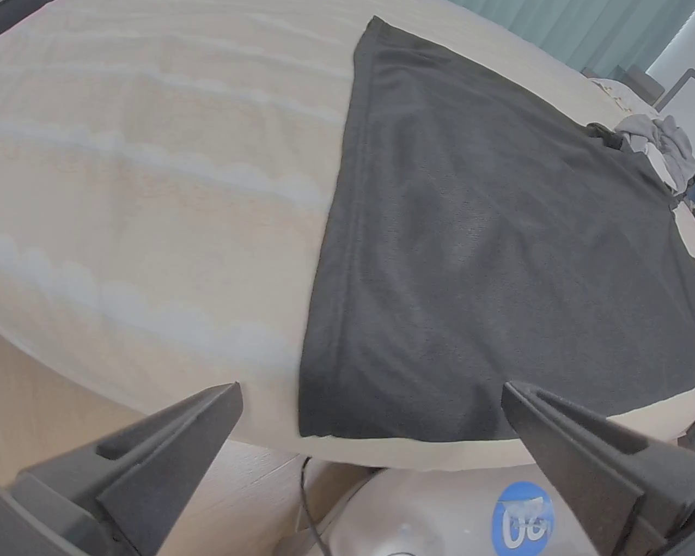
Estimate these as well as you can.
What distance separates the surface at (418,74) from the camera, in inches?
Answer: 9.1 inches
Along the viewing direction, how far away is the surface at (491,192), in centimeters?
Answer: 17.1 centimeters
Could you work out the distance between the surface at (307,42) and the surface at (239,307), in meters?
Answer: 0.275 meters
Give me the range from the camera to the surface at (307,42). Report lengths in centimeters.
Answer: 22.9 centimeters
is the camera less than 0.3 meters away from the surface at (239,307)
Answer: yes
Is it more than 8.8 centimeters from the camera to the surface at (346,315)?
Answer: yes
